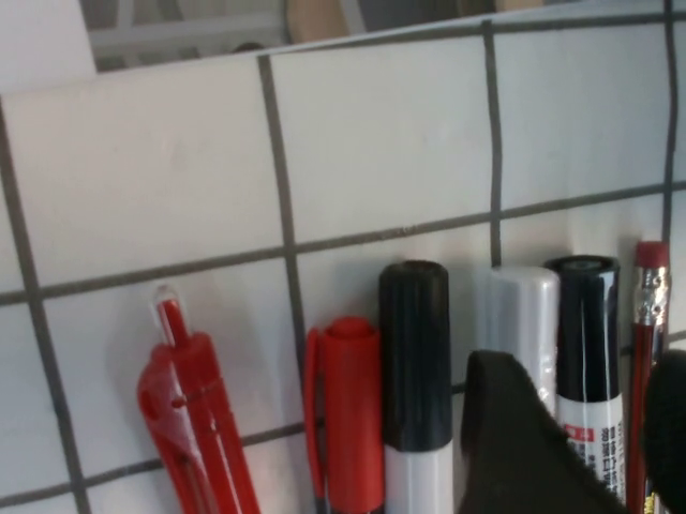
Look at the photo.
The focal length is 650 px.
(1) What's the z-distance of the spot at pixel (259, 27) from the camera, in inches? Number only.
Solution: 4.7
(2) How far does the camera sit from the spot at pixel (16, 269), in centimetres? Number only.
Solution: 11.4
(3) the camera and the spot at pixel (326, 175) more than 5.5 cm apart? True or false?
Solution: True
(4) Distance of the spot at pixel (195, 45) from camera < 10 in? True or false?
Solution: True
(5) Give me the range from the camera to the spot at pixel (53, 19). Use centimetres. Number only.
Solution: 10.8
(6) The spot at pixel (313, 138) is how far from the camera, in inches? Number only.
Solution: 4.9
